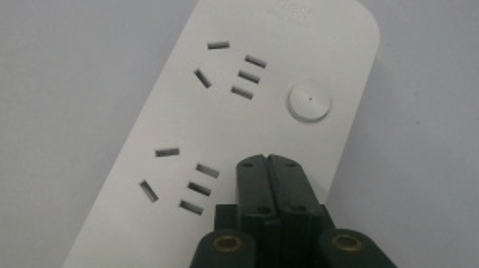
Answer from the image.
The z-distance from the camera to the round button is 4.7 in.
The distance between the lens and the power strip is 4.7 in.
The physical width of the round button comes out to 0.6 in.
